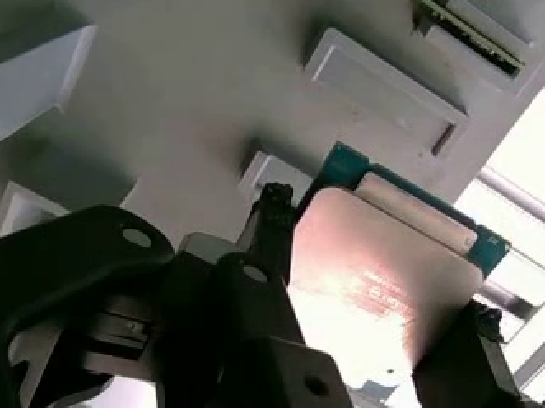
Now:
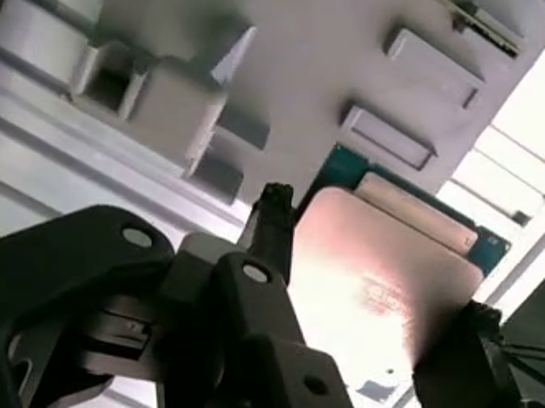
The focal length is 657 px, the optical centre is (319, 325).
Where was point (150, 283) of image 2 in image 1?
on the gripper
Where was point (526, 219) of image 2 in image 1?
[530, 310]
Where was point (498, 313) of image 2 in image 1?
moved
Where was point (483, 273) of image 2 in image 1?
moved
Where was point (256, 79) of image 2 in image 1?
[105, 109]
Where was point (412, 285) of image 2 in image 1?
moved
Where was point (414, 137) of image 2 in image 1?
hidden
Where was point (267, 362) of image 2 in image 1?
on the gripper
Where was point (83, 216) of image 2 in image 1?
on the gripper
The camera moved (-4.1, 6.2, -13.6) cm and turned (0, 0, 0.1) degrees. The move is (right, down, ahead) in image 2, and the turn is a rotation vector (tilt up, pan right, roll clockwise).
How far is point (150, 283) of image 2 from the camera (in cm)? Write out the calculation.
Same point in image 1: it moves with the camera, so can't triangulate
Depth by eye: about 10.3 cm
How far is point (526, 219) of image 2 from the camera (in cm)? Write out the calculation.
Same point in image 1: (530, 310)
Lens distortion: small
With the camera's turn undone = (530, 310) rotated by (0, 0, -0.1) degrees = (530, 310)
Disparity in y = 310 - 219 = 91 px
Pixels from centre = 310 - 325 = -15 px
Depth = (focal length * move down - pixels from centre * move ahead) / disparity = (657 * 6.2 - (-15) * (-13.6)) / 91 = (4073.4 - 204) / 91 = 3869.4 / 91 = 42.5 cm
